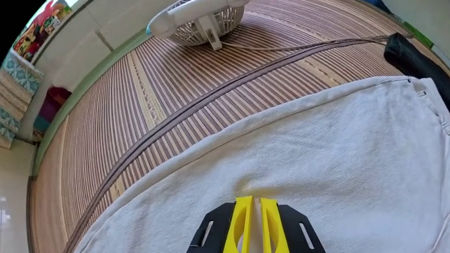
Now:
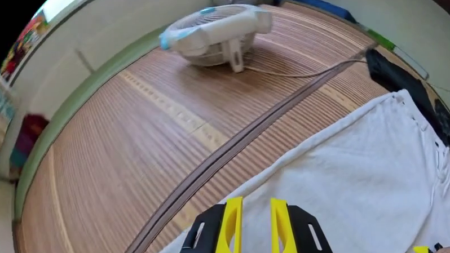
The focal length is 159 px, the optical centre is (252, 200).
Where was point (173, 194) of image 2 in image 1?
[118, 166]
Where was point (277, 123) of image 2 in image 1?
[222, 99]
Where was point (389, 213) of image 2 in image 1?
[348, 236]
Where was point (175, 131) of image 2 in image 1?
[138, 109]
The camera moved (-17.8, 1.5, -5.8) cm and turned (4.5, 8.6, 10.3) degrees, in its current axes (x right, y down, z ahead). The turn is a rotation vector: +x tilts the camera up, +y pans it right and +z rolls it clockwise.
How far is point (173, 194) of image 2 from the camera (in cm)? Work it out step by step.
Match in image 1: (118, 166)
Lens distortion: too large to triangulate
Estimated depth ~ 27.5 cm
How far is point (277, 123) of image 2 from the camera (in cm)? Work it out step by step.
Match in image 1: (222, 99)
Lens distortion: too large to triangulate
Estimated depth ~ 31.7 cm
